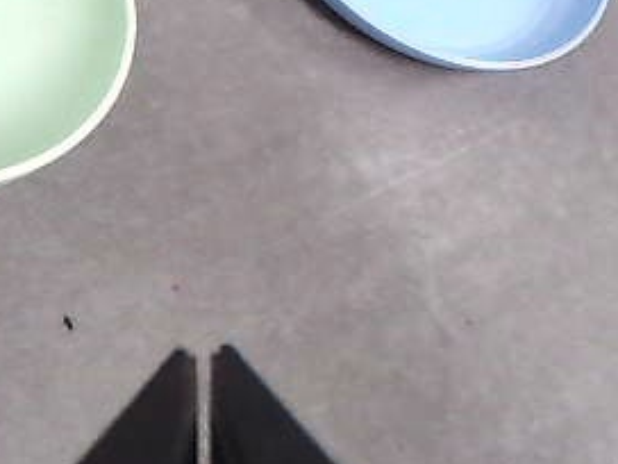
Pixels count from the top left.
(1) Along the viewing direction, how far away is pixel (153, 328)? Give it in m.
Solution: 0.374 m.
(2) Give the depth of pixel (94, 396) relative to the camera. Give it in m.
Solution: 0.356 m.
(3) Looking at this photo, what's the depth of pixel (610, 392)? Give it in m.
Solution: 0.462 m.
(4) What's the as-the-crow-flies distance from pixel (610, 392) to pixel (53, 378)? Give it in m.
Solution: 0.240 m.
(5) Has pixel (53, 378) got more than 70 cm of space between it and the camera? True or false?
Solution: False.
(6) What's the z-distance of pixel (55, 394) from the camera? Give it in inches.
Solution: 13.8 in.
